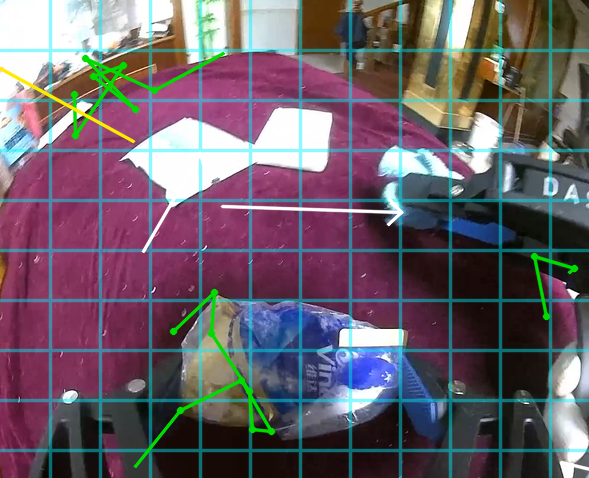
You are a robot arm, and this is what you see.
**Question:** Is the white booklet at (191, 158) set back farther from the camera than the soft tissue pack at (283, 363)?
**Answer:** Yes.

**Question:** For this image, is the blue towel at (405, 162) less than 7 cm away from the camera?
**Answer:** No.

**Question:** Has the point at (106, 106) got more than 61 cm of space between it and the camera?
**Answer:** No.

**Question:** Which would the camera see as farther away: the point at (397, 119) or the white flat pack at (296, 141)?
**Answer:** The point at (397, 119).

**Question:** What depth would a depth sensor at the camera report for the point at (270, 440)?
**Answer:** Around 8.7 cm.

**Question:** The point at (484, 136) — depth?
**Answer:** Around 161.6 cm.

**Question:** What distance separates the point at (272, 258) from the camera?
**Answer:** Around 15.1 cm.

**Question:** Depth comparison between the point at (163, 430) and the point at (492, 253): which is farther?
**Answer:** The point at (492, 253).

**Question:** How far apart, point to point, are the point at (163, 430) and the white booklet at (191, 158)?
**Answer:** Around 18.8 cm.

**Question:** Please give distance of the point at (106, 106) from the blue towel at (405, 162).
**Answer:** Around 56.2 cm.

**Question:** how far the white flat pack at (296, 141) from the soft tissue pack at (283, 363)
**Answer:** Around 16.8 cm.

